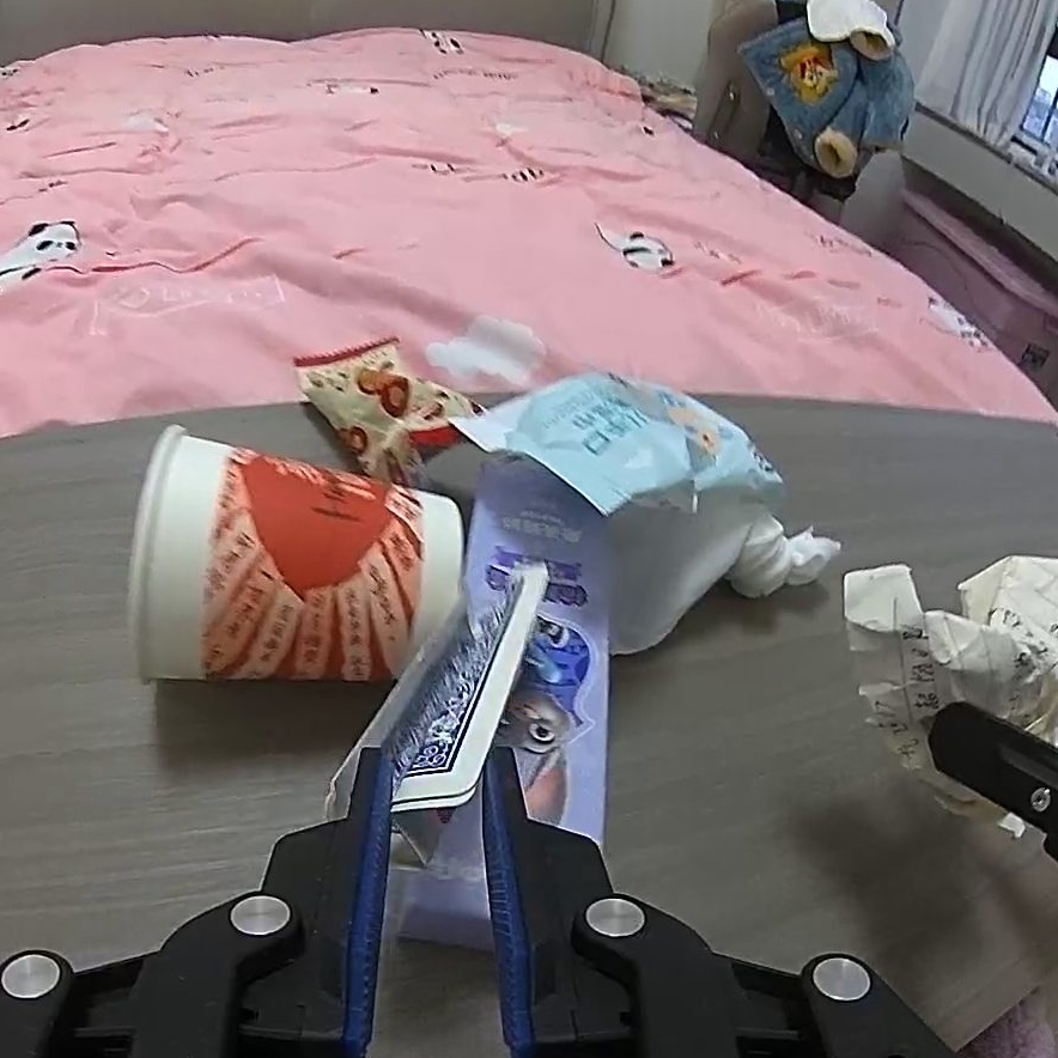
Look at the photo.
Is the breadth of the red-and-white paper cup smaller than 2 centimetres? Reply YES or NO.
NO.
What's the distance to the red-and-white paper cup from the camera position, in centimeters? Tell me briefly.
Depth: 17.2 centimetres.
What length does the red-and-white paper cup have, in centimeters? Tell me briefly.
Roughly 8.2 centimetres at its longest.
